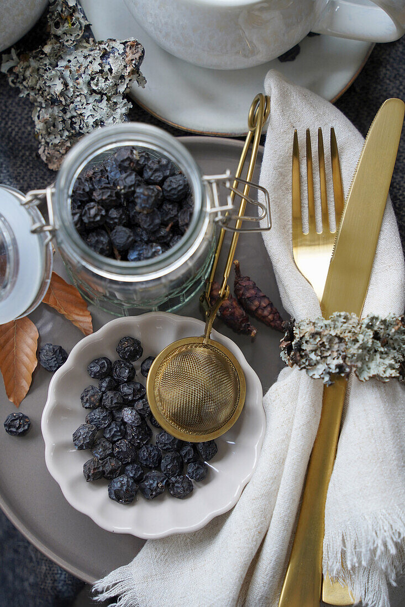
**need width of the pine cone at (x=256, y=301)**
about 1.1 cm

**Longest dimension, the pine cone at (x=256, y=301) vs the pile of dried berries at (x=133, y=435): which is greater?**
the pile of dried berries

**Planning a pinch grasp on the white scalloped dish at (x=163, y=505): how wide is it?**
about 9.7 cm

